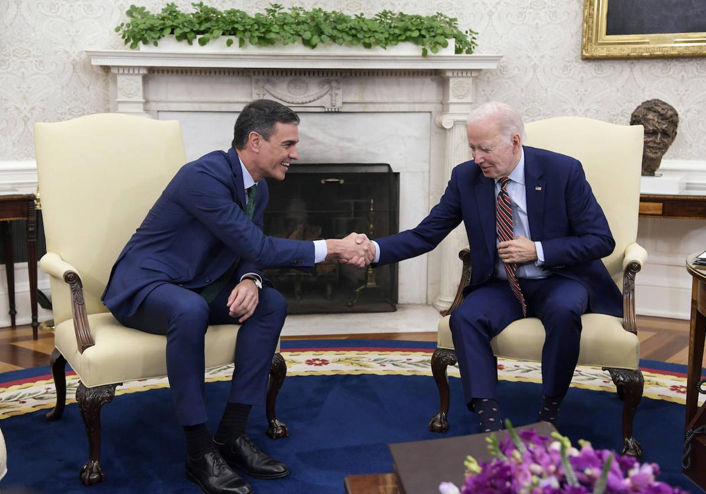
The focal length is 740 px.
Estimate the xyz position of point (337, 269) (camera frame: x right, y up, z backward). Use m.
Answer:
(-0.09, -0.14, -4.66)

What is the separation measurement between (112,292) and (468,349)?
1.22m

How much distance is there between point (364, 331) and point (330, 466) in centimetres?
175

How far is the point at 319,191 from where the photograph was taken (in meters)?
4.58

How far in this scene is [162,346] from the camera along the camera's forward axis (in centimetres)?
234

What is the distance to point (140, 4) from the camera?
4422mm

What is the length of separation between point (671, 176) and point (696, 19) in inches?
37.3

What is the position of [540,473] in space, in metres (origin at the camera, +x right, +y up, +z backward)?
(0.28, -0.34, -1.11)

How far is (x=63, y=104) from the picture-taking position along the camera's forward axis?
14.3ft

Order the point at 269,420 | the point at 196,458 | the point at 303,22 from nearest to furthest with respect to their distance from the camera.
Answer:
the point at 196,458 < the point at 269,420 < the point at 303,22

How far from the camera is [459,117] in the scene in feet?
14.7

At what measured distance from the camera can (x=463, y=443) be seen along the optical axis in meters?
1.66

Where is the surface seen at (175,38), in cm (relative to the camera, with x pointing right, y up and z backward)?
(-100, 118, -418)

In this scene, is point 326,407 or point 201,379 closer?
point 201,379

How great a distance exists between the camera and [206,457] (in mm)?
2293

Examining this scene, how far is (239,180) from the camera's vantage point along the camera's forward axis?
2.55m

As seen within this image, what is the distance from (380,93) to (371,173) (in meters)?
0.49

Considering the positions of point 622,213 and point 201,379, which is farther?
point 622,213

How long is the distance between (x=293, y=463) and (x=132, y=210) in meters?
1.11

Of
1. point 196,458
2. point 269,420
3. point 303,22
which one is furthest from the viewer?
point 303,22

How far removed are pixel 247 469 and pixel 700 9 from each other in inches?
150

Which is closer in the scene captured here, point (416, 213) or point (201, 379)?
point (201, 379)

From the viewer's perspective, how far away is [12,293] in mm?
4211
